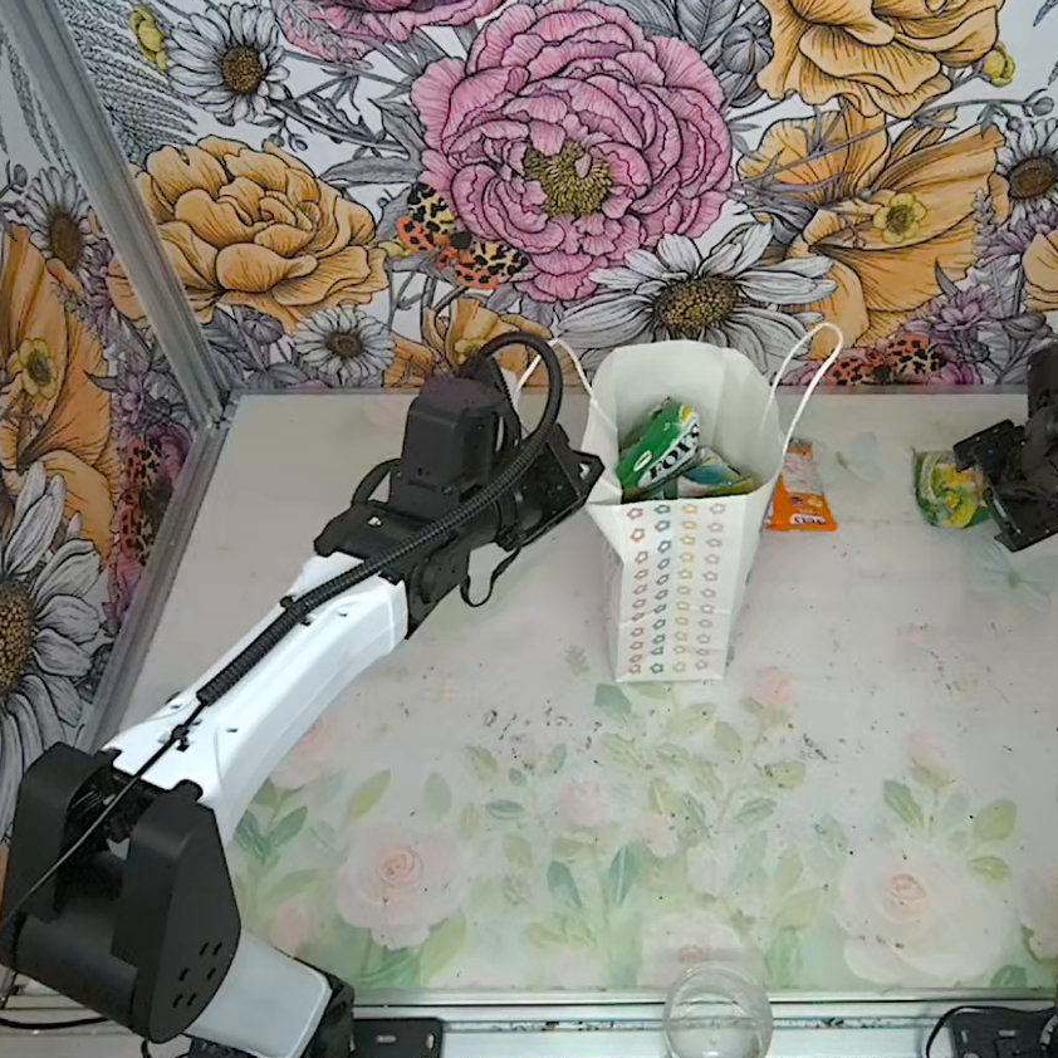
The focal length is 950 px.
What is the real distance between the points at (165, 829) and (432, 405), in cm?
29.8
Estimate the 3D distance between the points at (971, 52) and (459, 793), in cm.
87.5
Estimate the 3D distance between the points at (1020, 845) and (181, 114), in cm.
108.9
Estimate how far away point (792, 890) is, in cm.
85.0
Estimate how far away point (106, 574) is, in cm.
103.5
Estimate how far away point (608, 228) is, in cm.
109.0
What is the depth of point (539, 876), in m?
0.854
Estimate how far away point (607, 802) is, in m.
0.900
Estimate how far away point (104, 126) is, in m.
0.979
